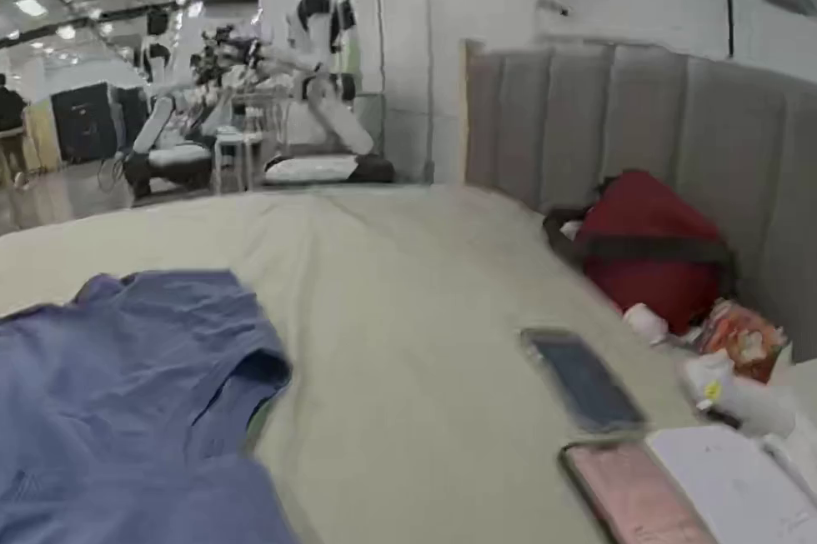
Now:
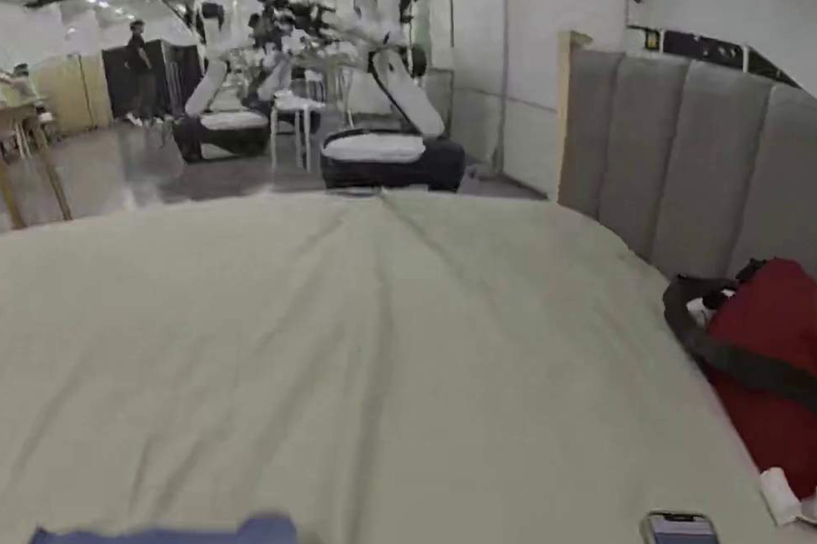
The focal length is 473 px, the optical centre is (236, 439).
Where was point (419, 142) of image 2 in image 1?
[351, 161]
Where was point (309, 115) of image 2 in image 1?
[250, 146]
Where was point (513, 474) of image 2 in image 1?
[412, 314]
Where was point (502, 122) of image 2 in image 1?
[430, 139]
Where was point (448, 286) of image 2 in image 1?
[363, 234]
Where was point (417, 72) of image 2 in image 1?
[347, 97]
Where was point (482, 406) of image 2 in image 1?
[387, 286]
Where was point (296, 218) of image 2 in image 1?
[242, 207]
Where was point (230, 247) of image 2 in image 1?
[190, 227]
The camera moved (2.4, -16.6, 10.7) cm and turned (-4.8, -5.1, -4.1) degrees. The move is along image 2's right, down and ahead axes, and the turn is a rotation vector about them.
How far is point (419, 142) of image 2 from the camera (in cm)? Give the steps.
In image 1: (351, 161)
Lens distortion: too large to triangulate
Depth by eye ≈ 180.9 cm
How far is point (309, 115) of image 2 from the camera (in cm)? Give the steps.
In image 1: (250, 146)
Lens distortion: too large to triangulate
Depth by eye ≈ 245.3 cm
